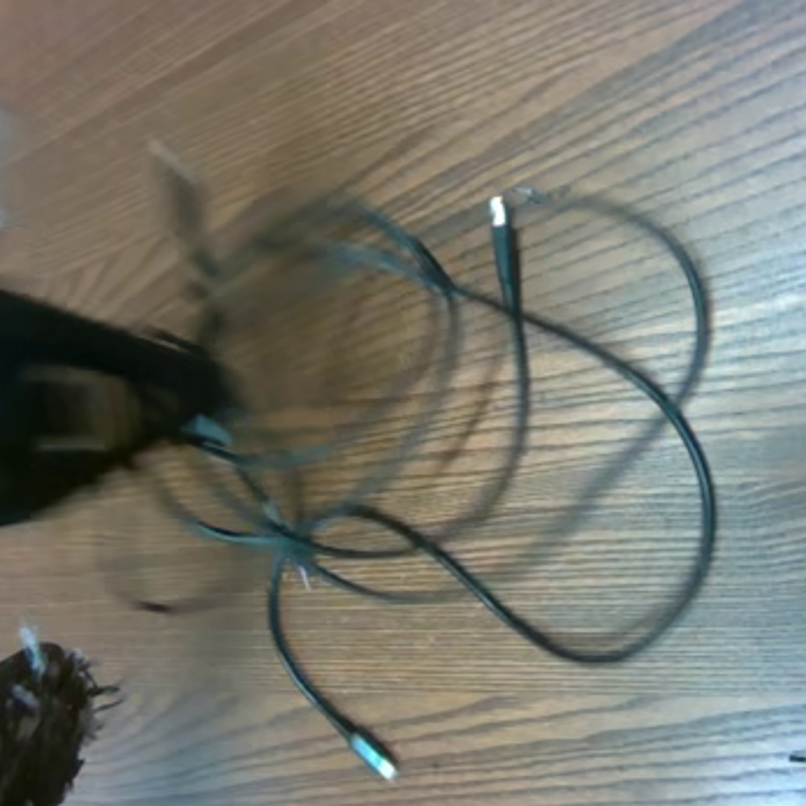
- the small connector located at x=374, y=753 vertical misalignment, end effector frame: down by 270 mm
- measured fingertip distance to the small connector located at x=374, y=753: 355 mm
